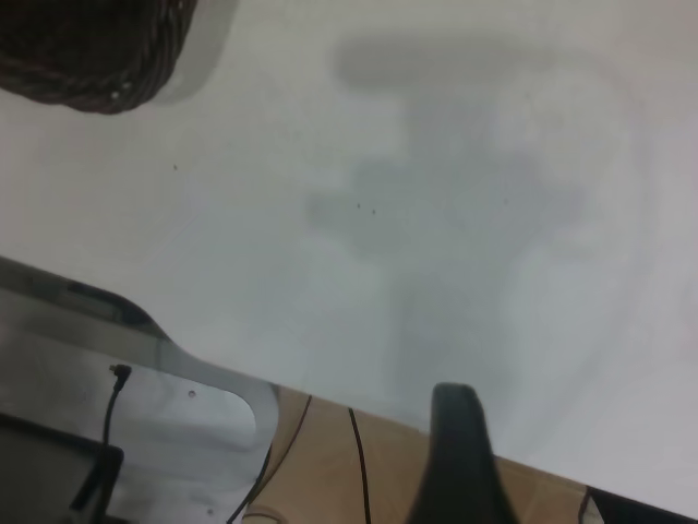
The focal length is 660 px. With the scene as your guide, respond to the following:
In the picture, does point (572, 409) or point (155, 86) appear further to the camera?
point (572, 409)

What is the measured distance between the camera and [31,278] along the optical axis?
0.777 meters

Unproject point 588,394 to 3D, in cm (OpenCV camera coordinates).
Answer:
(15.8, 8.2, 43.1)

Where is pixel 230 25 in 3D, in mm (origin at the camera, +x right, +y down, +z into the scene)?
(-61, -131, 362)

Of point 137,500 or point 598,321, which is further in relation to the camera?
point 137,500

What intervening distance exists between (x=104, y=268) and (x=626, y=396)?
1.107ft

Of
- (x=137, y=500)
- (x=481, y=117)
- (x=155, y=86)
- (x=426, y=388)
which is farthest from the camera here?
(x=137, y=500)

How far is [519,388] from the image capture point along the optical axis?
0.428 meters

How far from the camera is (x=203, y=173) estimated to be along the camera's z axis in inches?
15.08

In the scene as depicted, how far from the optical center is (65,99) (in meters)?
0.277

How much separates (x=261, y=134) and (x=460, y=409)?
29.2cm

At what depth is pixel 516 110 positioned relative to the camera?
0.380 m

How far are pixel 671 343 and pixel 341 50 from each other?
27.3cm

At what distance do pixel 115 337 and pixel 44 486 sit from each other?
17.9 cm

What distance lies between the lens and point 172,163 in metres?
0.381

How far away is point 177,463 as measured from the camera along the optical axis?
0.796 meters

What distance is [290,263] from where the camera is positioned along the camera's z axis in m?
0.400

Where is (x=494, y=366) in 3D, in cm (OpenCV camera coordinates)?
(9.6, 6.3, 42.3)

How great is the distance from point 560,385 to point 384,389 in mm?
113

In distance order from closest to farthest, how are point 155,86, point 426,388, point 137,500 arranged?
point 155,86
point 426,388
point 137,500

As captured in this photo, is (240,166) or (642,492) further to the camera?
(642,492)

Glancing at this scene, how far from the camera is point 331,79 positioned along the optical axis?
372mm

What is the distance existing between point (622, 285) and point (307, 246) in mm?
195
